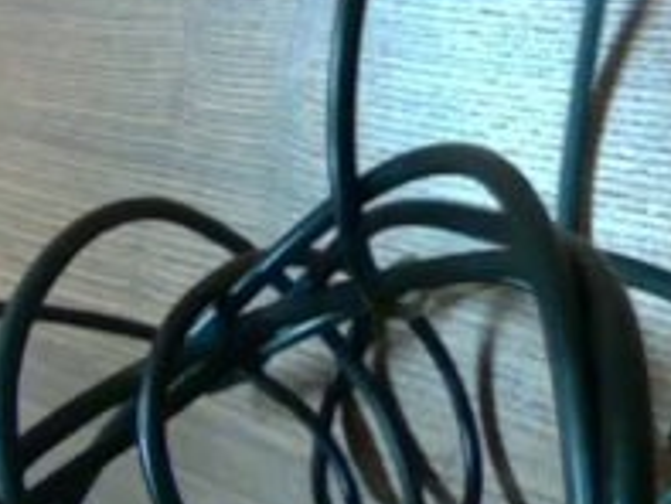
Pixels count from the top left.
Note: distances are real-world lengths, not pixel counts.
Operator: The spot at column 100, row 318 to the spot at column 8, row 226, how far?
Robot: 5.4 cm.
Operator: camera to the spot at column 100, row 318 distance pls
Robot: 28.4 cm.
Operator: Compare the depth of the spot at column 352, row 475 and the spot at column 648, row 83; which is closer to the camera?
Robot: The spot at column 648, row 83.
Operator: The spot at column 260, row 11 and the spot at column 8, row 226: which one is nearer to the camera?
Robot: The spot at column 260, row 11.
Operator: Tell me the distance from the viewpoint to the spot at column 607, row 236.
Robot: 19.9 cm.
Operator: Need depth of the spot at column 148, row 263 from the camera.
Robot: 28.2 cm.
